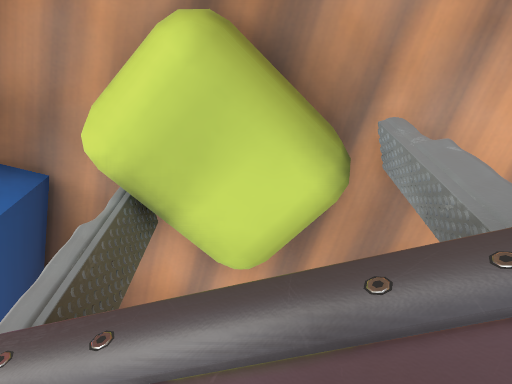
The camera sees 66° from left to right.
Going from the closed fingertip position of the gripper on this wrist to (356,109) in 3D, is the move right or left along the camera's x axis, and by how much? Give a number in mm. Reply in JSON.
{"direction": "right", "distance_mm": 47}

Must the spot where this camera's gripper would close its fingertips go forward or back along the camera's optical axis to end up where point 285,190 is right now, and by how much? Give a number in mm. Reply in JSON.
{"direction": "back", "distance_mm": 32}

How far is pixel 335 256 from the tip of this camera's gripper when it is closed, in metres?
0.08

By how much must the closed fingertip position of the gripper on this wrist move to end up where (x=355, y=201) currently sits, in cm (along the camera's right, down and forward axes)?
(5.2, 1.3, 3.1)

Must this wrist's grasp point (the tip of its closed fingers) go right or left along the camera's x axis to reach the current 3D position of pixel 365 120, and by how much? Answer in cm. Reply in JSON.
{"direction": "right", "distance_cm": 5.2}

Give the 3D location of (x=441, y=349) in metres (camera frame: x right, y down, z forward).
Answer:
(0.024, 0.021, 0.052)

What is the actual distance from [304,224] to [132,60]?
9.2 centimetres

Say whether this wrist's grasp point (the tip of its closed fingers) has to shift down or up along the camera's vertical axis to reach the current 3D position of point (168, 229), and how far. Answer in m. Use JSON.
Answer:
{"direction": "down", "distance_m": 0.029}

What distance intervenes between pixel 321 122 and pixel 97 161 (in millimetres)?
89

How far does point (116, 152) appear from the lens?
0.15m

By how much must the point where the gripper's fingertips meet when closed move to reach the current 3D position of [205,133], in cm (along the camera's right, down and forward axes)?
(-2.1, -1.3, -4.1)

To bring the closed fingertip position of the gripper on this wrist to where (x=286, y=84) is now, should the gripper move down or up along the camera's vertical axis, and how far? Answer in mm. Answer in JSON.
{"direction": "up", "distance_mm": 34}

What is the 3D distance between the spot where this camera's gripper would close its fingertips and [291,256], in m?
0.07

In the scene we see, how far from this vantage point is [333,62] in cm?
18.6

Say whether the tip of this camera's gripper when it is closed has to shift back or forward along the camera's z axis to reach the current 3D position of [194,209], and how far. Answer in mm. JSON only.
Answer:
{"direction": "back", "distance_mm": 28}

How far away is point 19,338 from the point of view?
0.08 m

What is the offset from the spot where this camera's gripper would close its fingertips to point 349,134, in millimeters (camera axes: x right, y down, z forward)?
(45, -21, 15)

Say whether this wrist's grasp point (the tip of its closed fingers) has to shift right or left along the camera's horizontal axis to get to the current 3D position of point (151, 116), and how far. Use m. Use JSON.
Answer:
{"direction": "left", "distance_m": 0.040}

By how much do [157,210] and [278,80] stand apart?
0.233 feet

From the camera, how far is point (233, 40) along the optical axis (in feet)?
0.46
